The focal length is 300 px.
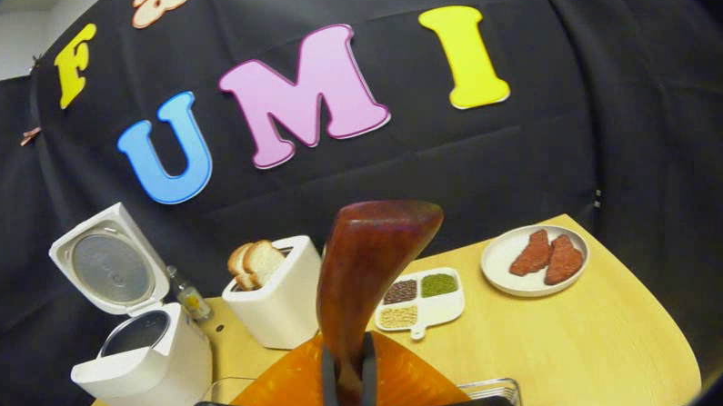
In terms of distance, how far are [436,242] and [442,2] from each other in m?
0.717

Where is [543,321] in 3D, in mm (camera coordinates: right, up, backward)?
(268, -193, -331)

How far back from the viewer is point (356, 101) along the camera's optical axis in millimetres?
640

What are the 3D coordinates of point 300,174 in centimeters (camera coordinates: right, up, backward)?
(-15.1, 7.9, -71.2)

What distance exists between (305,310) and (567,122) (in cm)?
82.9

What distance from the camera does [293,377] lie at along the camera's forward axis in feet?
0.299

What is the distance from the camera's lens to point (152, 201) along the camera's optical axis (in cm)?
74.2

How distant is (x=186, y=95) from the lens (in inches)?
24.92

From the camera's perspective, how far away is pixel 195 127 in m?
0.667

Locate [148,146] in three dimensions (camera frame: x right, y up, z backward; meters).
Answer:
(-0.618, 0.189, -0.673)

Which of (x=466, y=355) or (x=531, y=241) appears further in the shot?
(x=531, y=241)

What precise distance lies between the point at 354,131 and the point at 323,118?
81 mm

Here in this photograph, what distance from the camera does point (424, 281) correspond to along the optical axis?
53.2 centimetres

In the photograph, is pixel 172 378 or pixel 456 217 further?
pixel 456 217

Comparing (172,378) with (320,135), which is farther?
(320,135)

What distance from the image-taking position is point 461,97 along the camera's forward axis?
625mm

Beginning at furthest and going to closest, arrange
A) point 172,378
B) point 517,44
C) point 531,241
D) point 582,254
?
point 517,44, point 531,241, point 582,254, point 172,378

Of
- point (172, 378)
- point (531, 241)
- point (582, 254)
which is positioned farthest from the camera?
point (531, 241)

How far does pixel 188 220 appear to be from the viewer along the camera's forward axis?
76.8 centimetres

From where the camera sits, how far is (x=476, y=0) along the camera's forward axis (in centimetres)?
52.8

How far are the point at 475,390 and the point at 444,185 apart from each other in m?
0.537

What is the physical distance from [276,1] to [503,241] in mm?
827

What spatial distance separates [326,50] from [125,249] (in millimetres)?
662
